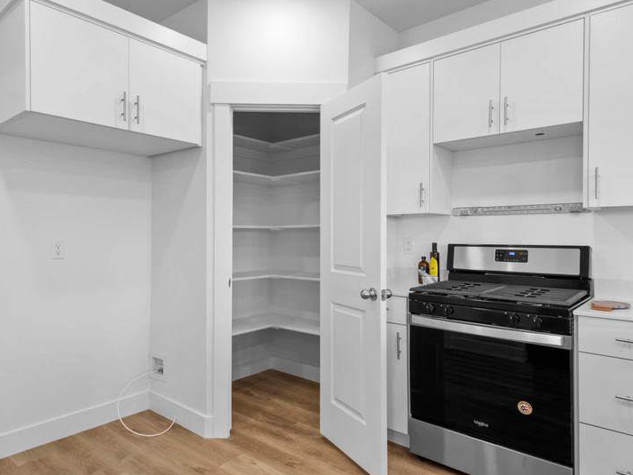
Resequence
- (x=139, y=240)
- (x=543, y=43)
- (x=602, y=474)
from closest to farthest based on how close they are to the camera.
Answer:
(x=602, y=474) < (x=543, y=43) < (x=139, y=240)

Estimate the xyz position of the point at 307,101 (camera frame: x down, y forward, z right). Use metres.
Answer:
(-0.84, 2.77, -0.06)

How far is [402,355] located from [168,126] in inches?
75.2

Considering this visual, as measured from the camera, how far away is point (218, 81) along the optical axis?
2727 millimetres

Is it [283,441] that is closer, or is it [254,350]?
[283,441]

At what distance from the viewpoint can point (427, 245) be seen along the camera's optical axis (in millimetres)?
3153

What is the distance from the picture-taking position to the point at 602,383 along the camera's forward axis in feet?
6.84

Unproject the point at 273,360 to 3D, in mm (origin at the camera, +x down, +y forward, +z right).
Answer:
(1143, 4200, -409)

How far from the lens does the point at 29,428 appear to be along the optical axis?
8.14ft

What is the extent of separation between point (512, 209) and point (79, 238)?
269 centimetres

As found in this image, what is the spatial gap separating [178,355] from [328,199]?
1.43 meters

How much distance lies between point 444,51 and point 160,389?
9.43ft

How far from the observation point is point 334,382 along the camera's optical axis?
268 cm

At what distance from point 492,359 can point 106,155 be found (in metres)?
2.57

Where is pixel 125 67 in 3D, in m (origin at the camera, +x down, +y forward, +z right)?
(-0.92, 2.33, -1.04)

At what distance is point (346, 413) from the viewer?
99.9 inches

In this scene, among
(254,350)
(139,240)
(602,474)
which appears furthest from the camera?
(254,350)

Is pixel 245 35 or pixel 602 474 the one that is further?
pixel 245 35

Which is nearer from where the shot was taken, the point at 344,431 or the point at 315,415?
the point at 344,431

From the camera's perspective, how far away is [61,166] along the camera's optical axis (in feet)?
8.57

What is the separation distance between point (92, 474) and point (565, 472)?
228cm

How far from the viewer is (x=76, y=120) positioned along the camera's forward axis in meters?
2.12

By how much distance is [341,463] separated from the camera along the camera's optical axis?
250 cm
